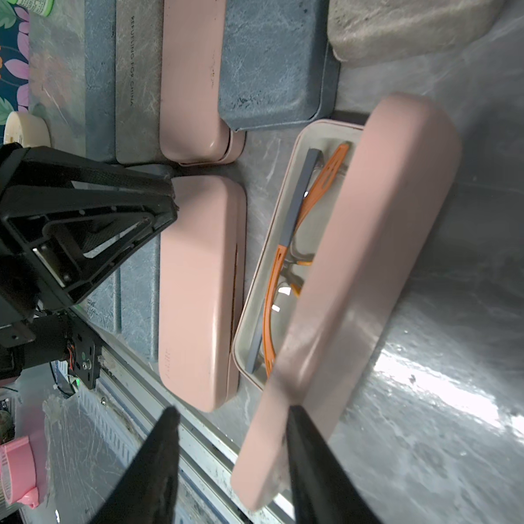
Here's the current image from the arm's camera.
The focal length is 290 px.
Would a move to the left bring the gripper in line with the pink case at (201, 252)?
yes

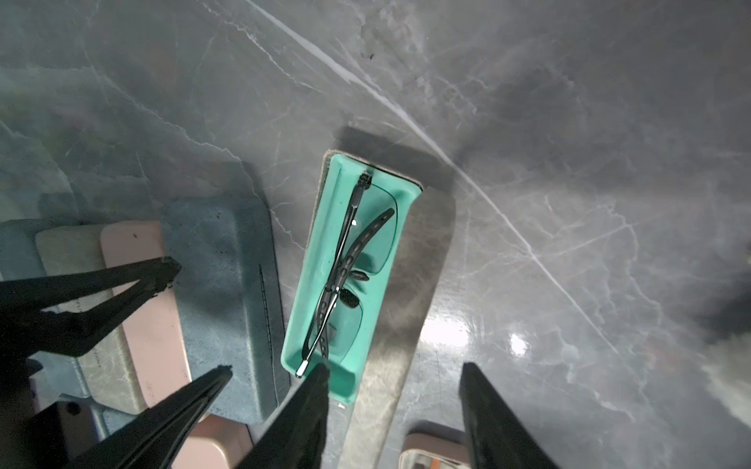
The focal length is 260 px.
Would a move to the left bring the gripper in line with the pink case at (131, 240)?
yes

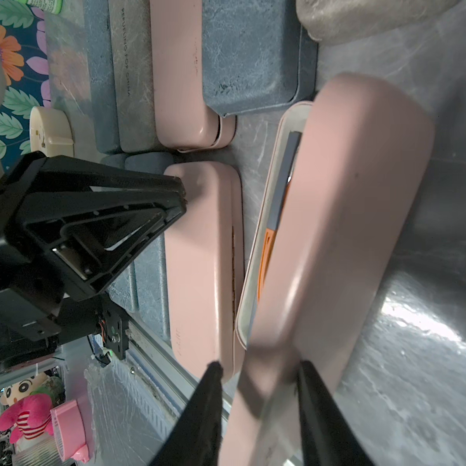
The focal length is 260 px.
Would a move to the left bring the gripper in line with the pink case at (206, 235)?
yes

